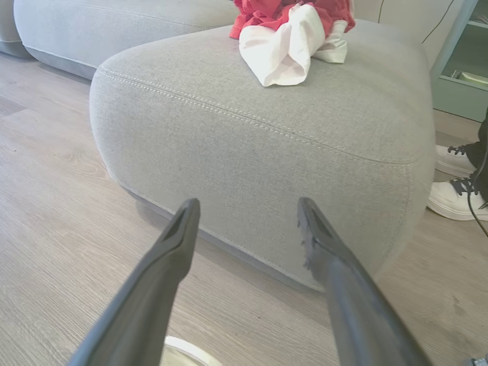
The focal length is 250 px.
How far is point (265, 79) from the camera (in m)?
0.318
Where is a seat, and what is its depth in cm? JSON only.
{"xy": [262, 152], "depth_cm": 29.7}
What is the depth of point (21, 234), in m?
0.524
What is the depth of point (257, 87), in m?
0.322
